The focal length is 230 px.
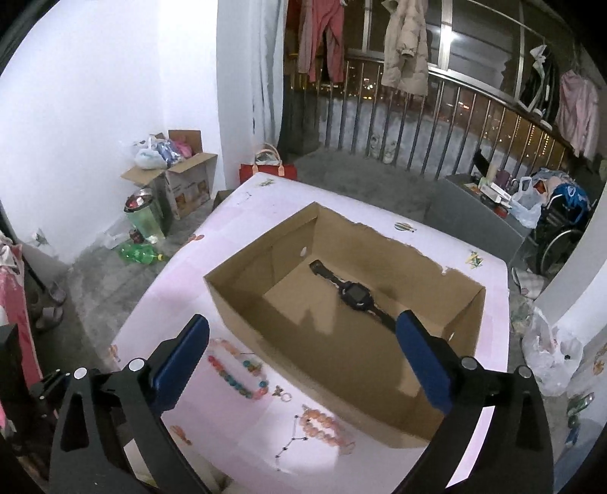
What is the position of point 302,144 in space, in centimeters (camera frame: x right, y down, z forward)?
(2.6, -104.1, 212.6)

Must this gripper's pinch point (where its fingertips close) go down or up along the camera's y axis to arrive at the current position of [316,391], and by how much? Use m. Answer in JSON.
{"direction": "down", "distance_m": 0.103}

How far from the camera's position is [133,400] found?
4.4 cm

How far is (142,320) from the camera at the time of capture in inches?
12.37

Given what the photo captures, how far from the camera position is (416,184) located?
1.83 meters

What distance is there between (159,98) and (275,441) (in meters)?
1.74

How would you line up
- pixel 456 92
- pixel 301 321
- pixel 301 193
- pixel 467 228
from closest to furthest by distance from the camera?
pixel 301 321 → pixel 301 193 → pixel 467 228 → pixel 456 92

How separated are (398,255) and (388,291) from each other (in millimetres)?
77

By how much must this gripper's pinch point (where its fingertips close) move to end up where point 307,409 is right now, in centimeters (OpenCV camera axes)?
(0.7, 15.9, 11.2)

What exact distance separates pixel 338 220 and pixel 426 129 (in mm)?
2027

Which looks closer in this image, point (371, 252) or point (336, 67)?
point (371, 252)

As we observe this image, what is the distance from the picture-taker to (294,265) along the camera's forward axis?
405 millimetres

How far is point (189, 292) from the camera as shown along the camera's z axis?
365mm

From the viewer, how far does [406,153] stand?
1.93m

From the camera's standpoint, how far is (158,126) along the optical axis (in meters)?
1.19

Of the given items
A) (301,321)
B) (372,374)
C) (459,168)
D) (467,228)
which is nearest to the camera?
(372,374)

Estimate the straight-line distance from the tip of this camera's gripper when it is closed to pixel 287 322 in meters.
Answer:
0.21

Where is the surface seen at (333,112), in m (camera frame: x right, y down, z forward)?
(0.333, -1.400, 2.042)

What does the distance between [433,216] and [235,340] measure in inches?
47.03

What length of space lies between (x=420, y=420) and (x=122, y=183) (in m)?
1.73

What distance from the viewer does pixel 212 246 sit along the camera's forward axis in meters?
0.45

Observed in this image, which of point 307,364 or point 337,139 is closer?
point 307,364

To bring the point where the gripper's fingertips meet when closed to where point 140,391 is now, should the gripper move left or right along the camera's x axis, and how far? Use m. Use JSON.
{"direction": "left", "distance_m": 0.049}

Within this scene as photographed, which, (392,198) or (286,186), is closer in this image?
(286,186)

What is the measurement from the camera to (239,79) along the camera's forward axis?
39.06 inches

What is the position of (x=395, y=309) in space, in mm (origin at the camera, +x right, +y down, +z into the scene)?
(156, 96, 351)

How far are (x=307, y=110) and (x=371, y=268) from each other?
7.668 feet
